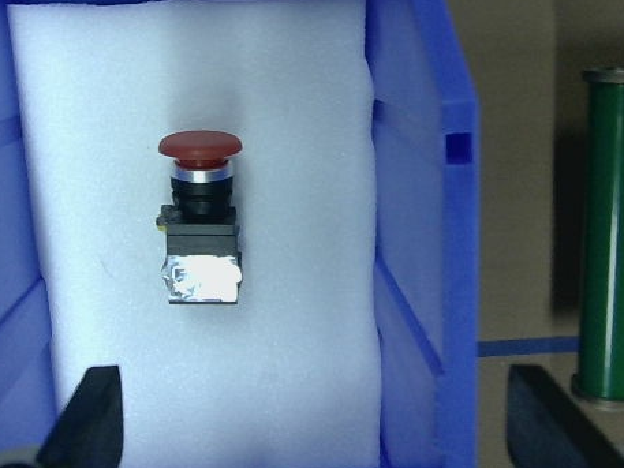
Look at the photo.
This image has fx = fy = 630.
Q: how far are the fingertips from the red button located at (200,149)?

Roughly 13.6 centimetres.

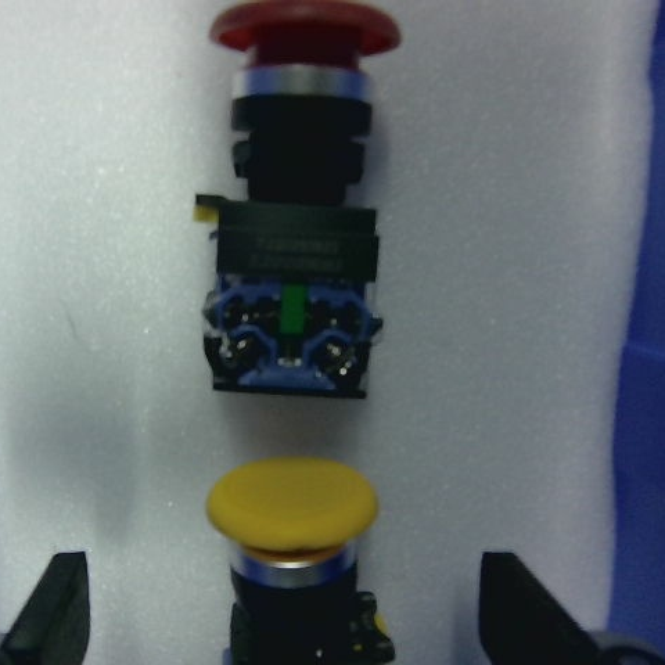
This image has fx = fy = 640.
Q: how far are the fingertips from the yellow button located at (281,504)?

Roughly 2.7 centimetres.

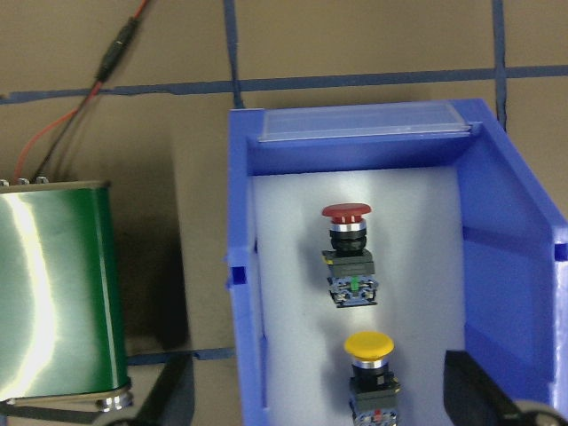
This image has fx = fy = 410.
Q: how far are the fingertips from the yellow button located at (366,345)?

Roughly 19.5 centimetres.

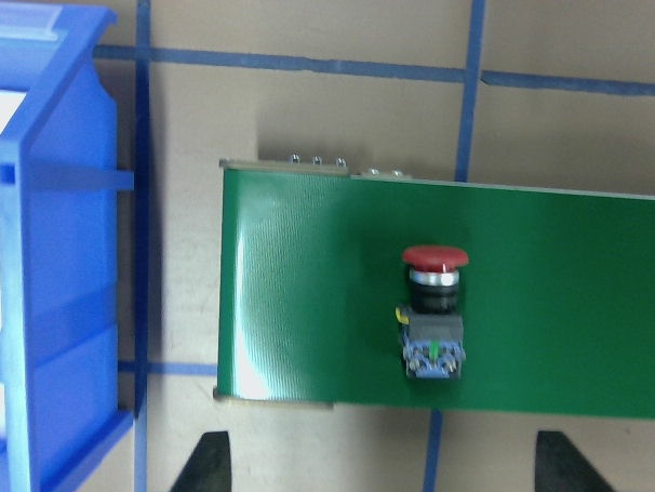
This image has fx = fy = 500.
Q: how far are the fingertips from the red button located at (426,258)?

Roughly 16.1 centimetres.

